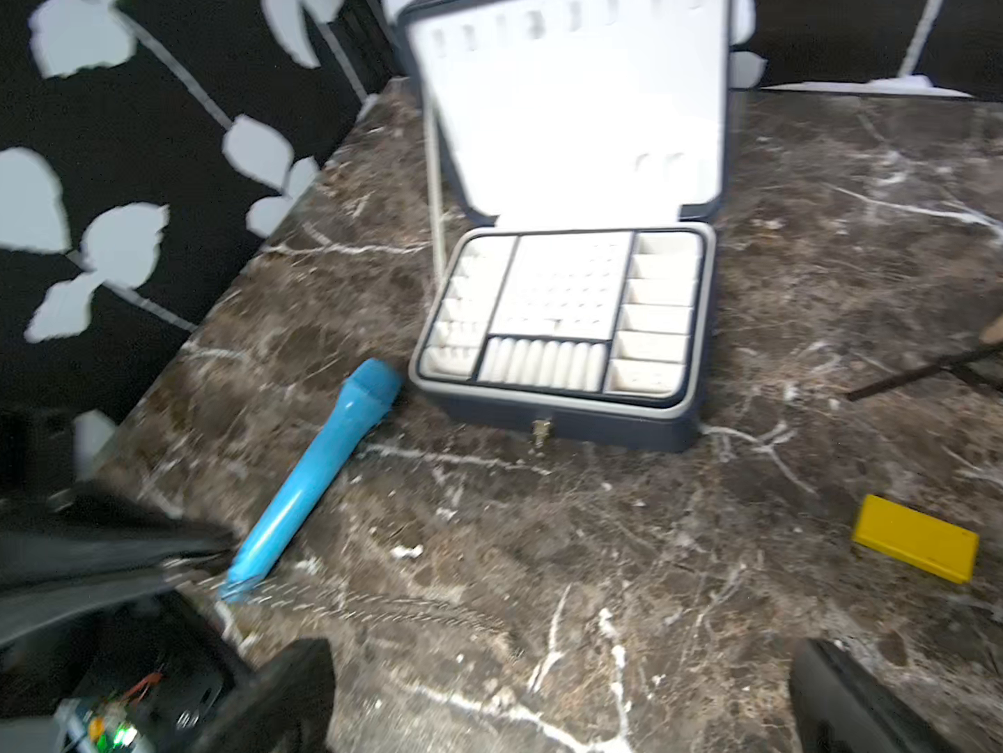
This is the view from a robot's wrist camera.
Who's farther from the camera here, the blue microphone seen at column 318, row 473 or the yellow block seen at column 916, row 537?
the blue microphone
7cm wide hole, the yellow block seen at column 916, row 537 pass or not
yes
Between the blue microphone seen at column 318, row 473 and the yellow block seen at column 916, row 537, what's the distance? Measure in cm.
46.9cm
